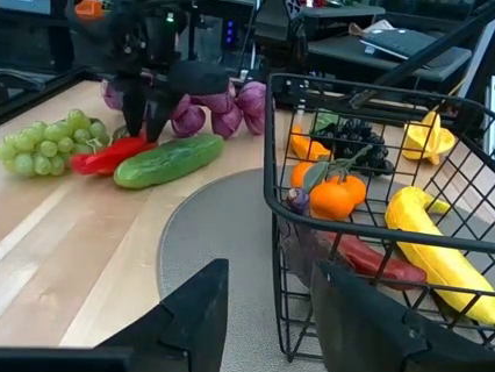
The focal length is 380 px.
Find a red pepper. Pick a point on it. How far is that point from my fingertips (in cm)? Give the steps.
Where the fingertips would meet: at (273, 275), depth ≈ 11.0 cm
Red pepper: at (99, 163), depth ≈ 42.0 cm
Forward = object depth - fingertip depth = 42.0 - 11.0 = 31.0 cm
Right of the fingertips ≈ -16.6 cm
Down from the fingertips ≈ -7.1 cm
Straight-line distance = √(forward² + right² + down²) = √(31.0² + (-16.6)² + (-7.1)²) = 35.9 cm
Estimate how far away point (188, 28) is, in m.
0.41
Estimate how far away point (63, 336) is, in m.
0.25
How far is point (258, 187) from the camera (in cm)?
49.1
